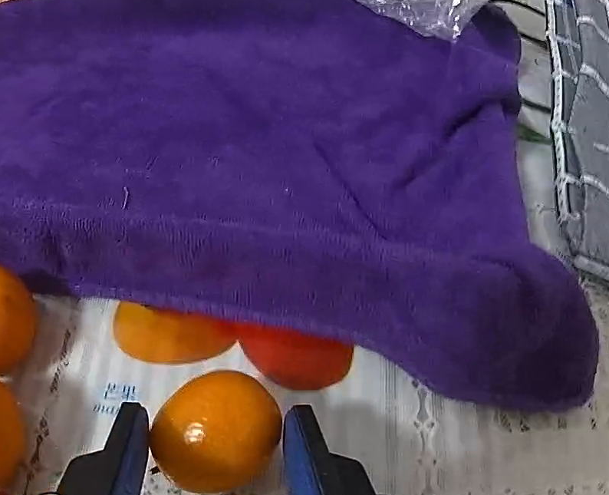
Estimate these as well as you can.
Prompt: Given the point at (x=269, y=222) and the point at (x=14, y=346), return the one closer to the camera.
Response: The point at (x=14, y=346) is closer.

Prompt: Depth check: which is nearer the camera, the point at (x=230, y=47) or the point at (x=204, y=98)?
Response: Should be the point at (x=204, y=98).

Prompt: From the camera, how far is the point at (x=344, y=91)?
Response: About 0.233m from the camera.

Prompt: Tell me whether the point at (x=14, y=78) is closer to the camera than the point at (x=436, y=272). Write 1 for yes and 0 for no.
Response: 0

